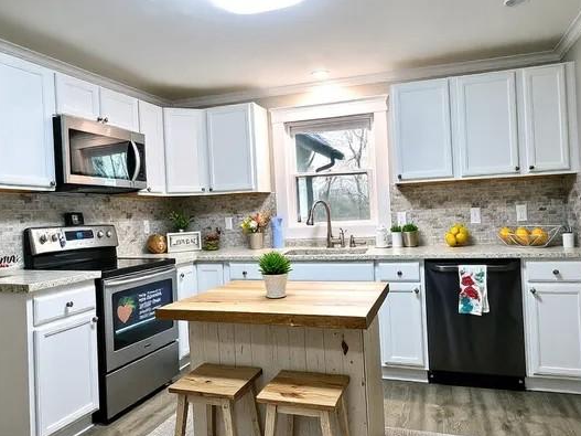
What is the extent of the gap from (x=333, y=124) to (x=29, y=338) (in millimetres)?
2813

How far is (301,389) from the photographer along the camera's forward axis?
1.60 metres

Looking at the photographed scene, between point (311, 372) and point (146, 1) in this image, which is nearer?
point (311, 372)

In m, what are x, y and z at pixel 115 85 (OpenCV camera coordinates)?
(-1.45, -1.09, 3.50)

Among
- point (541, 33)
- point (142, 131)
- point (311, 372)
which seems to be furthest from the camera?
point (142, 131)

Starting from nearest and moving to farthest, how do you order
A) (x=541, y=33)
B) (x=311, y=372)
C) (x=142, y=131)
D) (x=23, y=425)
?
(x=311, y=372)
(x=23, y=425)
(x=541, y=33)
(x=142, y=131)

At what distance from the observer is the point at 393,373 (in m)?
3.12

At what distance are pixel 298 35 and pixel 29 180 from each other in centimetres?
186

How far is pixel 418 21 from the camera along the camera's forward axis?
257 centimetres

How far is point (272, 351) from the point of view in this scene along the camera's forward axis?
184 centimetres

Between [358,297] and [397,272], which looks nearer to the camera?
[358,297]

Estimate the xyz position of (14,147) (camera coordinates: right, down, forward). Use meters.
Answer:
(-1.56, -0.40, 2.41)

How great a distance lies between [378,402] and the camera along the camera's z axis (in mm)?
2033

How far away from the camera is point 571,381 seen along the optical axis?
2.71m

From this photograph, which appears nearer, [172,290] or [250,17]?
[250,17]

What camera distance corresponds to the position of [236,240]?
411 centimetres

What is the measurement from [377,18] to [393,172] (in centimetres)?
138

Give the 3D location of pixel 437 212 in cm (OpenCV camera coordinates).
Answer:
(122, -5, 349)

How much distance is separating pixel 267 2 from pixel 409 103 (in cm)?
145

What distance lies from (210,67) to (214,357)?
7.35 ft

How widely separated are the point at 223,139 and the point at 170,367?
1.93 meters

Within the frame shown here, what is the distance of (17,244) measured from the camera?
2.70 meters

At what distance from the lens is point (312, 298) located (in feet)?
5.97
